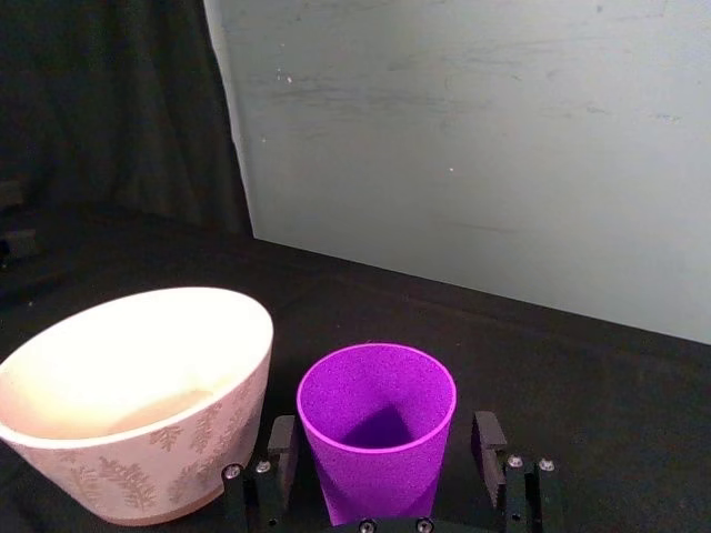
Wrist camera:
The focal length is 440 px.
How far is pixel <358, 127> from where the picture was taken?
752 mm
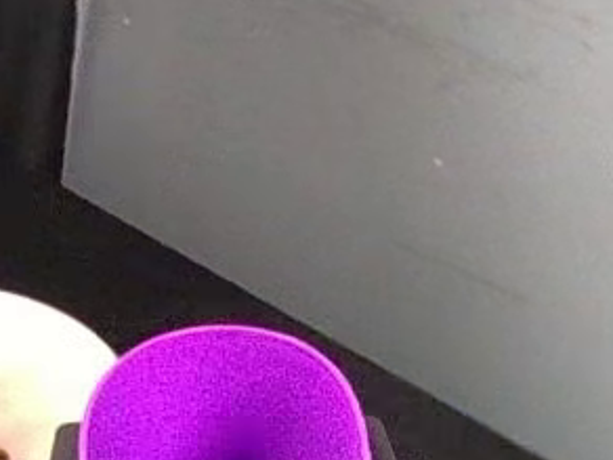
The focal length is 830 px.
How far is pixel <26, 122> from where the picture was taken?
947 mm
